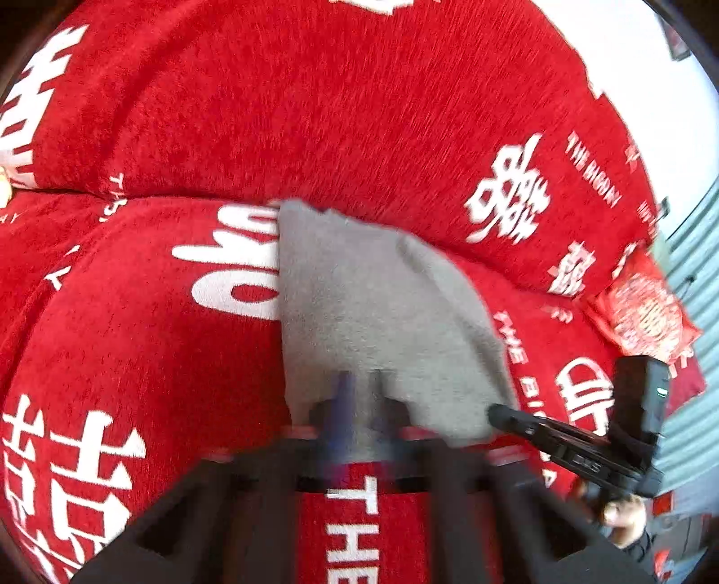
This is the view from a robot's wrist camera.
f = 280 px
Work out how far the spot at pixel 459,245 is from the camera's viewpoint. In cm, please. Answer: 44.9 centimeters.
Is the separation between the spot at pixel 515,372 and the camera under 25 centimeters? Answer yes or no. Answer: No.
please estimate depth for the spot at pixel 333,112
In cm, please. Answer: 25.7 centimeters.
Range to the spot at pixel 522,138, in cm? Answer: 31.9 centimeters.
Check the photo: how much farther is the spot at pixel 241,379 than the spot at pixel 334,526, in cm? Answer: 4.1 centimeters.
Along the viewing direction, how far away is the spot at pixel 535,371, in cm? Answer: 36.0 centimeters.
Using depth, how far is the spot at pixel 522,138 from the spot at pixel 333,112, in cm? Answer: 29.2 centimeters.
